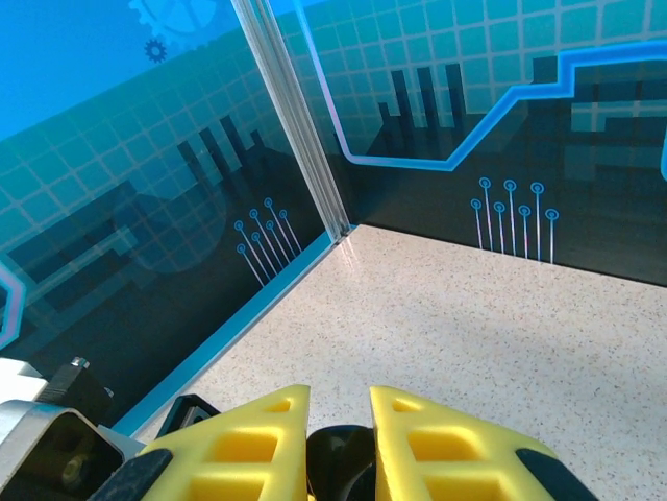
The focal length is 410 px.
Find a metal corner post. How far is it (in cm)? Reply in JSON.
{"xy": [327, 204], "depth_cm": 84.9}
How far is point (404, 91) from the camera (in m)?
0.587
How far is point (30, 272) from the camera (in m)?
0.524
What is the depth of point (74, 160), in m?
0.534
